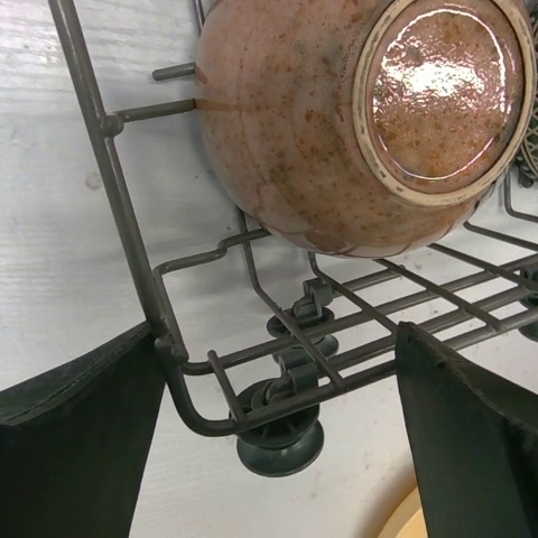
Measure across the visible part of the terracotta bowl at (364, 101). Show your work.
Real size ≈ 10.2 cm
Edge pixels: (203, 128), (523, 128)
Size in pixels = 523 − 203 = 320 px
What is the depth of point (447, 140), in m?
0.140
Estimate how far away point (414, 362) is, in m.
0.122
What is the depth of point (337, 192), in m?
0.146
